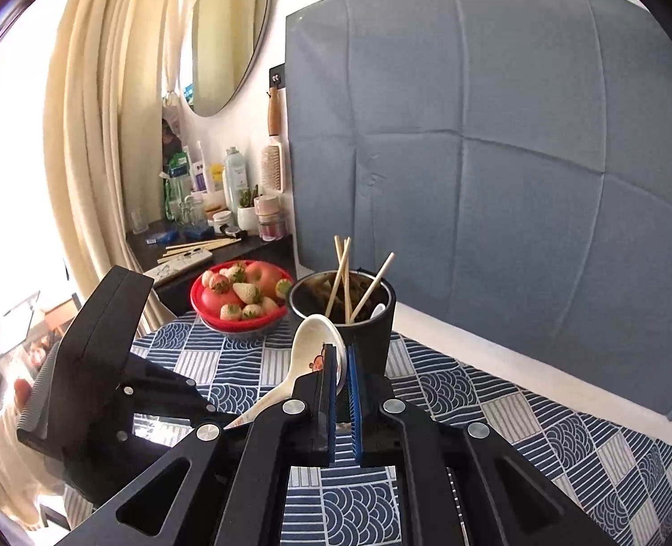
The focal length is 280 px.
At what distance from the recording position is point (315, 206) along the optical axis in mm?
573

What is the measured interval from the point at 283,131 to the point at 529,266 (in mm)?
545

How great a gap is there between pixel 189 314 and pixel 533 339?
62.3 cm

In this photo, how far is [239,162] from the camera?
66.1 centimetres

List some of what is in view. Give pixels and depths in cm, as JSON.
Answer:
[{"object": "cluttered shelf", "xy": [211, 237], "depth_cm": 68.3}]

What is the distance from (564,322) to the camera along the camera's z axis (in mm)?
297

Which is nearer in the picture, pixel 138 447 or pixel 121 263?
pixel 138 447

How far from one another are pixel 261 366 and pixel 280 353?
40 mm

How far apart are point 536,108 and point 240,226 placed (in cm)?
66.9

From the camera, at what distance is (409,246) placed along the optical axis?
0.452 metres

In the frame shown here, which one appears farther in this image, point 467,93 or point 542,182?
point 467,93

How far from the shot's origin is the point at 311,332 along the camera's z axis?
149 millimetres

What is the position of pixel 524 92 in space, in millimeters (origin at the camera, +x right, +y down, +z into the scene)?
(238, -234, 233)

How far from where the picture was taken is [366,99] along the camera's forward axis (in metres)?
0.392

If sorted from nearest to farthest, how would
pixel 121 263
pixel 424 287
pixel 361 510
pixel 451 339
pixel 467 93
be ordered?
pixel 361 510, pixel 467 93, pixel 451 339, pixel 424 287, pixel 121 263

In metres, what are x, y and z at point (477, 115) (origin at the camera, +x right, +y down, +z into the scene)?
(0.189, -0.214, 0.291)

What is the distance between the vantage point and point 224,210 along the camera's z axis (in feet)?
2.399

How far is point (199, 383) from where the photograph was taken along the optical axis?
1.140ft
